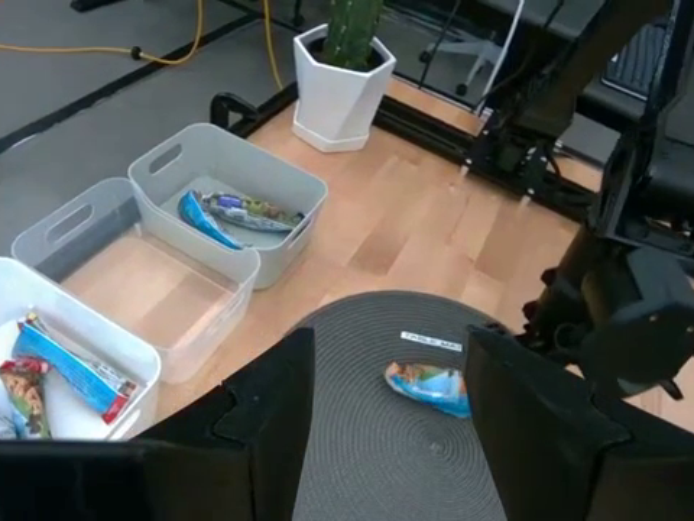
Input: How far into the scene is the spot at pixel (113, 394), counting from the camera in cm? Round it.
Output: 39
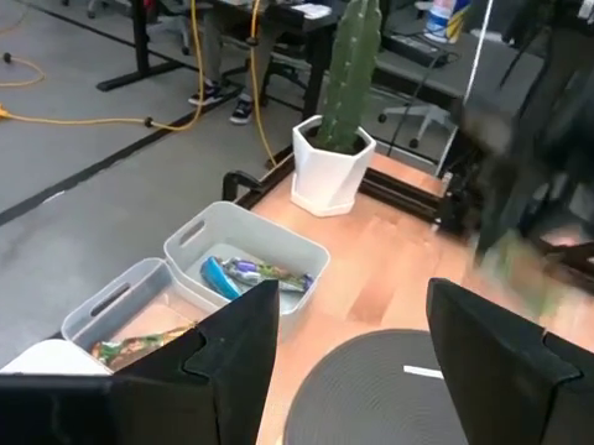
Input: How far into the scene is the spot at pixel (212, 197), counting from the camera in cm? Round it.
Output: 212
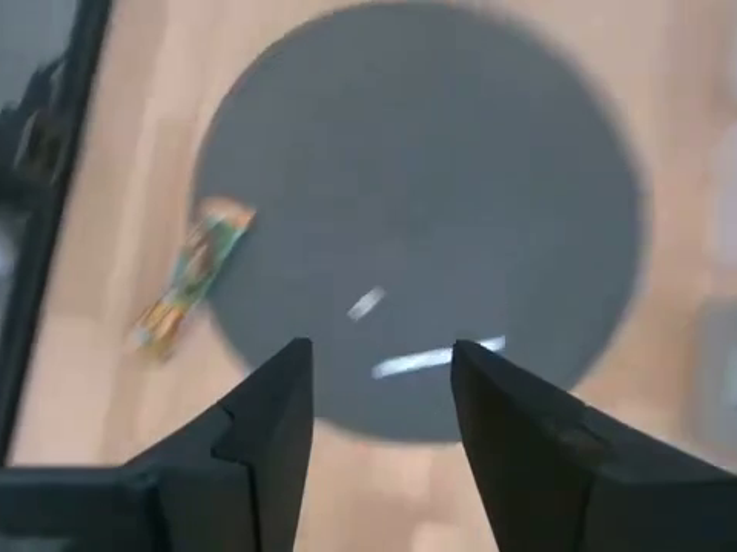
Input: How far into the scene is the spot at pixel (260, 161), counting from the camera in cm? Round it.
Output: 41
